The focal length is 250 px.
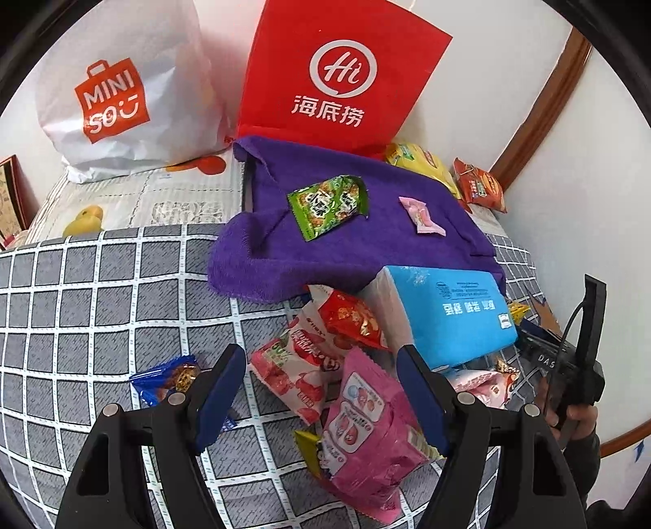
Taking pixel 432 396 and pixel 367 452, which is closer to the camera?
pixel 432 396

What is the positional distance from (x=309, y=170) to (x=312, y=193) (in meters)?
0.074

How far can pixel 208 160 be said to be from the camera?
0.284 meters

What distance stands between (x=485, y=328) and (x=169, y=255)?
28.3 centimetres

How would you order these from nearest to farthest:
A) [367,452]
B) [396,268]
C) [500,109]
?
[367,452] < [396,268] < [500,109]

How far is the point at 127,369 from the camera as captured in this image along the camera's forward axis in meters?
0.131

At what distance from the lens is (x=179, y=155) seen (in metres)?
0.252

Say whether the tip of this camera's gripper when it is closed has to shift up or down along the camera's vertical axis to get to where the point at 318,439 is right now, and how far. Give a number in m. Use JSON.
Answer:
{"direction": "down", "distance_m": 0.064}

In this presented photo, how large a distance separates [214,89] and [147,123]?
106 millimetres

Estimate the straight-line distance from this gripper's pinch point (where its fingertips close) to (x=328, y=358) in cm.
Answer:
4.0

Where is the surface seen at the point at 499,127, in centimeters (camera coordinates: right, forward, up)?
(47.5, 44.2, 41.5)

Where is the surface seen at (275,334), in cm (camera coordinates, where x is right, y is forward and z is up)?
(-3.5, 18.6, -3.9)

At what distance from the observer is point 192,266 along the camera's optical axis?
0.188 meters

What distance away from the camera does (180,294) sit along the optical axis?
0.174m

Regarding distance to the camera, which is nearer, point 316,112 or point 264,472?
point 264,472

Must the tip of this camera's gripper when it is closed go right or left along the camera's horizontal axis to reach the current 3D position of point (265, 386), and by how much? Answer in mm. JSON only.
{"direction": "left", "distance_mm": 39}

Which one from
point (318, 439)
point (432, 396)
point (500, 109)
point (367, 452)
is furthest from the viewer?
point (500, 109)

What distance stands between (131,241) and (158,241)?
0.028 metres

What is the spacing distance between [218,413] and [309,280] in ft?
0.426

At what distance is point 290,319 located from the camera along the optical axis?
0.198 m

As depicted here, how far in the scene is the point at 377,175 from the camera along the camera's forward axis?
348mm

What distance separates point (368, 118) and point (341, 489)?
1.292 ft

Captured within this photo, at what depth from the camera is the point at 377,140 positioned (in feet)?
1.049

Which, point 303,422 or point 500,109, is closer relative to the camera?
point 303,422

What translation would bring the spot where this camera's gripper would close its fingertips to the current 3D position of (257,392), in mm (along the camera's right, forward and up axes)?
(-44, 29, -42)

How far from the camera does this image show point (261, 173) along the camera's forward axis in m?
0.256

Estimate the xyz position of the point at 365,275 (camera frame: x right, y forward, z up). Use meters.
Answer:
(0.037, 0.204, 0.006)
